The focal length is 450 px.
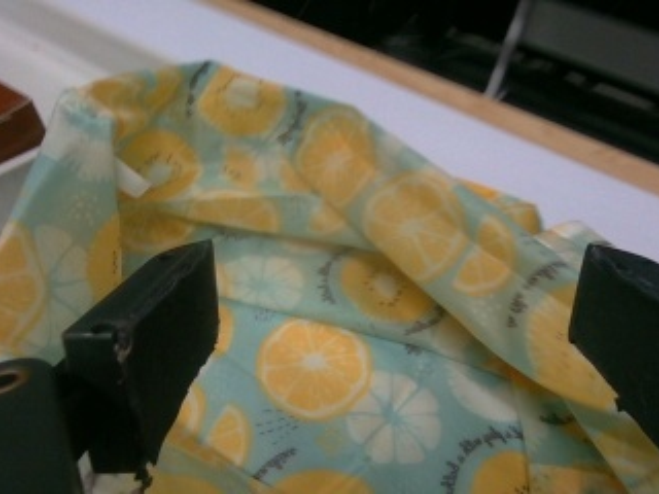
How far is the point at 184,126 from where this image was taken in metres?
0.239

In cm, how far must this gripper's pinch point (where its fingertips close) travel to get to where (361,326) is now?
11.3

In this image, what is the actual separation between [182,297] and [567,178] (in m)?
0.336

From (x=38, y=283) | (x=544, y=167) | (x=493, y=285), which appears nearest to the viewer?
(x=38, y=283)

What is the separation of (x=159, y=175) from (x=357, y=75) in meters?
0.236

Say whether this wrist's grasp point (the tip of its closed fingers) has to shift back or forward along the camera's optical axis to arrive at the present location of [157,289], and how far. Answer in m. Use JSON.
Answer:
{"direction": "back", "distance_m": 0.037}

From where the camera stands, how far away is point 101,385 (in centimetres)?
6.5

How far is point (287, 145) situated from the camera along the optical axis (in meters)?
0.245

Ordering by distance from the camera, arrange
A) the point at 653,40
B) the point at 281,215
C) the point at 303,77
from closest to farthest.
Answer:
1. the point at 281,215
2. the point at 303,77
3. the point at 653,40

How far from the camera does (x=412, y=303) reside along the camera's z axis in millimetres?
224

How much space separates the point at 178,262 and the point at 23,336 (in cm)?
9.1

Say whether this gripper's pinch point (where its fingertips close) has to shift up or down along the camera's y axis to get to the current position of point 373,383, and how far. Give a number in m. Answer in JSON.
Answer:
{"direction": "down", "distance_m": 0.056}

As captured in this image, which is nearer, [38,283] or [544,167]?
[38,283]

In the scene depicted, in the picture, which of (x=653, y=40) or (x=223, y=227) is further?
(x=653, y=40)

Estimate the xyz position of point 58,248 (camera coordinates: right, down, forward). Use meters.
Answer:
(-0.092, 0.000, 0.156)

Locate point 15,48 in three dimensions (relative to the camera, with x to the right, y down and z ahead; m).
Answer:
(-0.252, -0.160, 0.368)

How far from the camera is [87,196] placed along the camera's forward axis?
16.7 centimetres

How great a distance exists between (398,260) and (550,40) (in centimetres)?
162.6

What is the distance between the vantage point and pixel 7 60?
355mm

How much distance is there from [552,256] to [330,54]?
14.73 inches

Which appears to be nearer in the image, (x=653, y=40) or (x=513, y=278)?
(x=513, y=278)

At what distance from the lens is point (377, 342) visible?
0.217 meters

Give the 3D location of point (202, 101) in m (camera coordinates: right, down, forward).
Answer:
(-0.065, -0.075, 0.233)

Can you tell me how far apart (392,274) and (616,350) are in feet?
0.510

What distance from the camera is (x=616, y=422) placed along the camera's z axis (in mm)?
142

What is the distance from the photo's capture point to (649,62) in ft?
4.428

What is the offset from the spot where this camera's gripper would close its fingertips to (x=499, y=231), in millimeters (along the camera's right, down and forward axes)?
(51, -12, 57)
